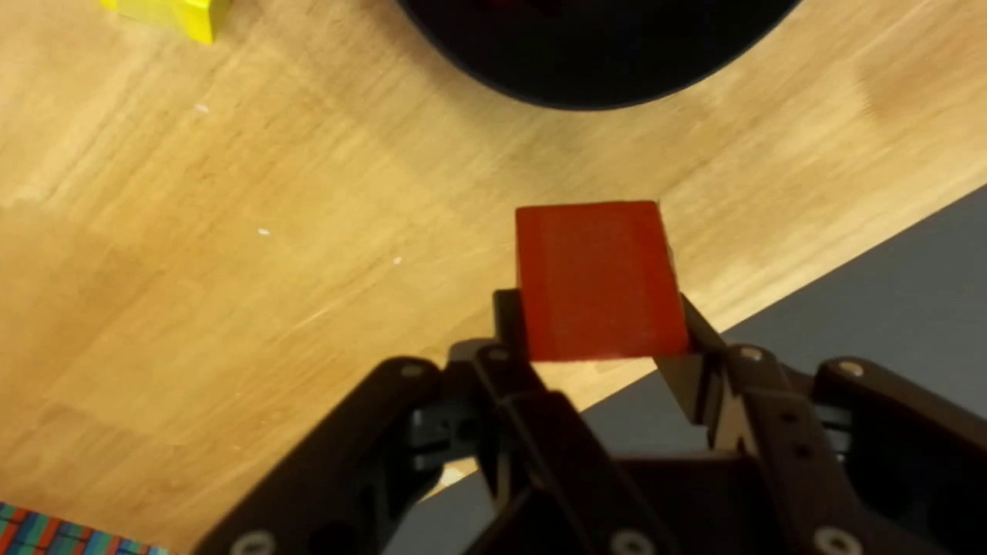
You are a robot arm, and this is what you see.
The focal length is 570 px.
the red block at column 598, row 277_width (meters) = 0.04
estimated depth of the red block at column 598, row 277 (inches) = 6
